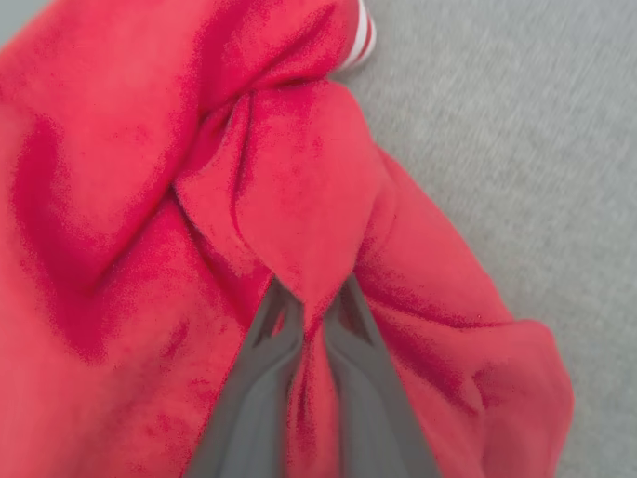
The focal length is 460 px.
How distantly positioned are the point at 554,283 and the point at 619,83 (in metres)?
0.094

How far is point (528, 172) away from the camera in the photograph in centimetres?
17.4

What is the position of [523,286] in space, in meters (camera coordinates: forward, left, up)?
(0.161, -0.073, -0.017)

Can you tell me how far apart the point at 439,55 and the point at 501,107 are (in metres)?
0.036

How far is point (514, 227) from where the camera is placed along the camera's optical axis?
0.552 feet

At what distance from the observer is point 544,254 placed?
16.4 cm

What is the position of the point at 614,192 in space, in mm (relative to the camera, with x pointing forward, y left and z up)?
(168, -112, 18)

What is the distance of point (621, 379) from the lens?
148 millimetres

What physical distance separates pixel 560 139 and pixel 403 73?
0.228 feet

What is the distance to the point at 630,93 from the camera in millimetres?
182

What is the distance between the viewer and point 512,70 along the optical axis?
0.191 metres

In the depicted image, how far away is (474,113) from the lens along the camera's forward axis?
0.185 metres

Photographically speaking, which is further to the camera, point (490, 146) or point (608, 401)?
point (490, 146)

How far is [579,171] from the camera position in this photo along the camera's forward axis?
172mm

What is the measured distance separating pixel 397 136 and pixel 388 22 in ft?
0.195

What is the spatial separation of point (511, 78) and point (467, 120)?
0.093 ft

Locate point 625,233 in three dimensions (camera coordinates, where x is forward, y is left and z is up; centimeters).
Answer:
(16.3, -11.3, 0.2)

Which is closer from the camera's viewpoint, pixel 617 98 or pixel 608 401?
pixel 608 401

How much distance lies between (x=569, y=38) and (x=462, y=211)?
0.097m

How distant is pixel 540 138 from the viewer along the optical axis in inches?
7.03
